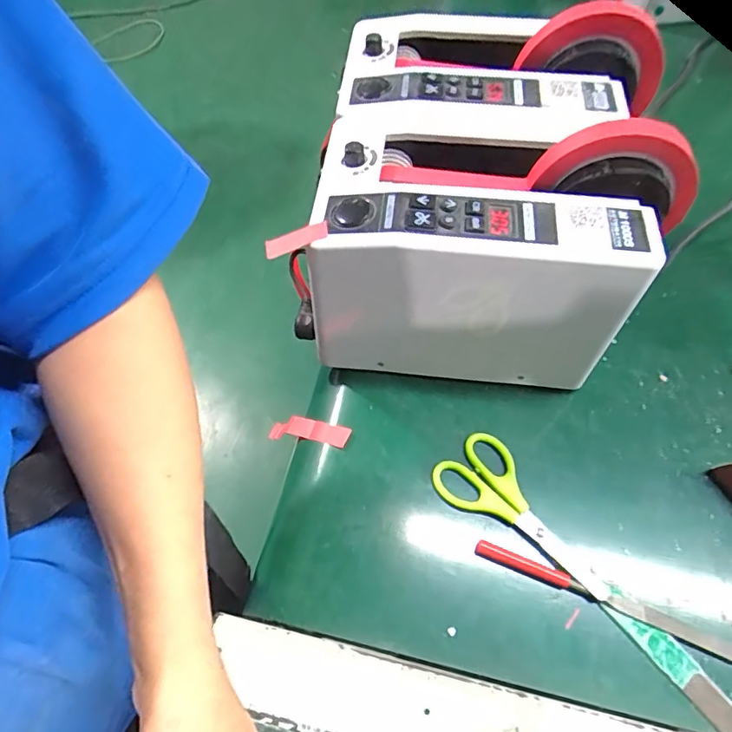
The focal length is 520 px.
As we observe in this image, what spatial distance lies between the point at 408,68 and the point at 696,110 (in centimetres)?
54.9

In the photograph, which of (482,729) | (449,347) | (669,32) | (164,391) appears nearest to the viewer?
(164,391)

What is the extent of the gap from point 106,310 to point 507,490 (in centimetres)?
28.0

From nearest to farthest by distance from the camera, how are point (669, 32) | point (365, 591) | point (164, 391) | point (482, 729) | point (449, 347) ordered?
point (164, 391)
point (482, 729)
point (365, 591)
point (449, 347)
point (669, 32)

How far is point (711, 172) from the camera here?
580 millimetres

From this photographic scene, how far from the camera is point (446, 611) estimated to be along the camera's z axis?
33.1cm

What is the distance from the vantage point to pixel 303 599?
337 millimetres

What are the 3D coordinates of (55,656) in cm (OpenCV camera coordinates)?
(-15.3, 14.3, 25.4)

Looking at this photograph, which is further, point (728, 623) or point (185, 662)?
point (728, 623)

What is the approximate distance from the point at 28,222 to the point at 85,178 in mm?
28

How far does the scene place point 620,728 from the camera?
29.6 cm

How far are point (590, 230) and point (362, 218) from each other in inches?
5.34

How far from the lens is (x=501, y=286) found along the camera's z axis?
12.35 inches

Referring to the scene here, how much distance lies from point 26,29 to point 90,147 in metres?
0.041

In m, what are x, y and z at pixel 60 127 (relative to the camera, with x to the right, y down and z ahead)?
(-0.116, -0.091, 0.197)

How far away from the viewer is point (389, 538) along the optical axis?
13.74 inches

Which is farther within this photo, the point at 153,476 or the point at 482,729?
the point at 482,729

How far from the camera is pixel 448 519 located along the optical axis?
14.11 inches

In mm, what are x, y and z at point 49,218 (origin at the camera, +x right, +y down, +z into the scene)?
(-125, -58, 204)

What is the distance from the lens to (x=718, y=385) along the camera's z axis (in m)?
0.413

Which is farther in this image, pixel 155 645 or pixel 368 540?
pixel 368 540

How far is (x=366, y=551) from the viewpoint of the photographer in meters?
0.346

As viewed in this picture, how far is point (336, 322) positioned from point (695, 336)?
0.991 feet
